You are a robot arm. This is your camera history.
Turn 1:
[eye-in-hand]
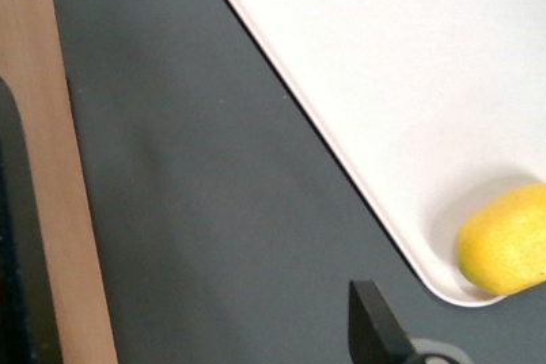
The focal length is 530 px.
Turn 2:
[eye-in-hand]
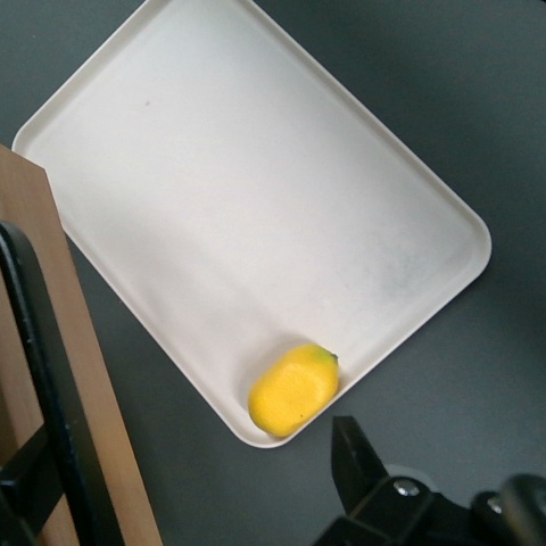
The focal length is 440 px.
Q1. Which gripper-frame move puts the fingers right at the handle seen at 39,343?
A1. The displacement from the fingertips to the handle seen at 39,343 in the end-effector frame is 4.3 cm to the left, 3.8 cm up and 2.8 cm back.

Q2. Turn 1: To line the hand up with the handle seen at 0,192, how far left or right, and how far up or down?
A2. Getting the TCP in line with the handle seen at 0,192 takes 4.0 cm to the left and 3.9 cm up.

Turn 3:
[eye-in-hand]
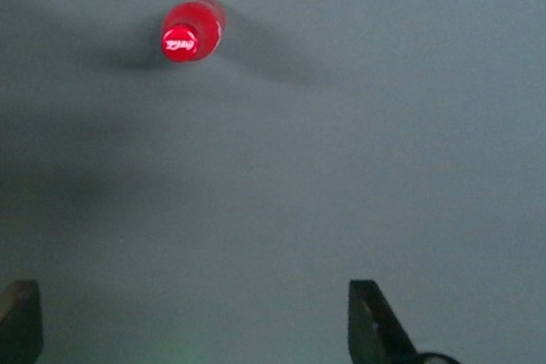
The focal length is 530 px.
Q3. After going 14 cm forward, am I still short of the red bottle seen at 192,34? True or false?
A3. True

